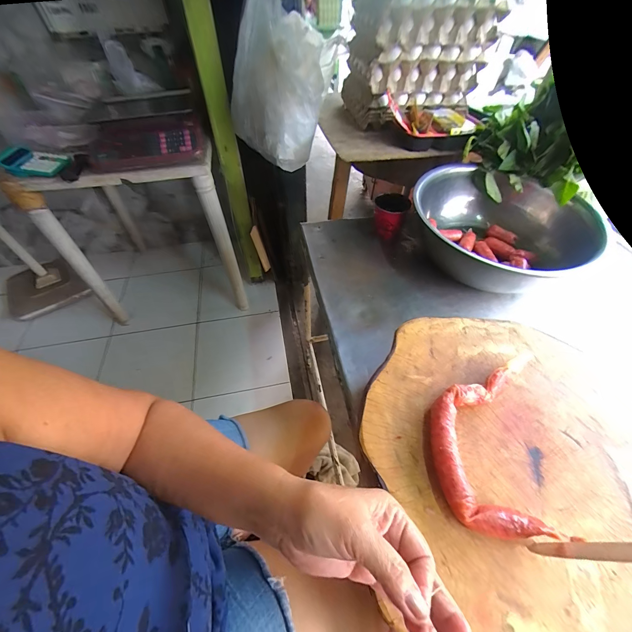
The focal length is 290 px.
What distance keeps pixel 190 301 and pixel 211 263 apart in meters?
0.239

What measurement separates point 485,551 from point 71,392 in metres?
0.403

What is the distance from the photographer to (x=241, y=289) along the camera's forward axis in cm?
134.3

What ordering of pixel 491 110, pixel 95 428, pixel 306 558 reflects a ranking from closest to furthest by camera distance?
pixel 306 558 < pixel 95 428 < pixel 491 110

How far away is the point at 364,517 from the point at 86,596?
17.3 centimetres

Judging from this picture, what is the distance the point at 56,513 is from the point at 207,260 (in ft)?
5.285

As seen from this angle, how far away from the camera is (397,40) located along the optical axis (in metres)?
0.665

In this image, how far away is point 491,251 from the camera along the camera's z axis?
0.669 meters

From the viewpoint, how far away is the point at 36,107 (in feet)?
3.358

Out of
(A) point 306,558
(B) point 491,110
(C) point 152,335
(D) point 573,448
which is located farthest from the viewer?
(C) point 152,335

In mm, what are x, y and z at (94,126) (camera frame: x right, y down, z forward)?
(-668, -572, 874)

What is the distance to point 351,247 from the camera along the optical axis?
2.361 ft

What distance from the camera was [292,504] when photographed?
221 millimetres

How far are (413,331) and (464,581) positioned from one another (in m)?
0.285

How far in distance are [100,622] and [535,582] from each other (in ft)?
1.162

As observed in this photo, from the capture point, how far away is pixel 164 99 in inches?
40.49

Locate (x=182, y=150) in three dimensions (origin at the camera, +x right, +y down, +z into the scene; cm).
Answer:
(-39.3, -48.8, 85.4)

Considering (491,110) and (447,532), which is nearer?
(447,532)

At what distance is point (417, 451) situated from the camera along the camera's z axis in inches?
13.36

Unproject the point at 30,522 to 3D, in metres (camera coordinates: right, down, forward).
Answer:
(-0.154, 0.111, 0.156)

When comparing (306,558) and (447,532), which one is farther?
(447,532)

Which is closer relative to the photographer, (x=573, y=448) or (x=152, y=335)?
(x=573, y=448)

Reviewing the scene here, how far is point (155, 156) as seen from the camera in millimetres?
815
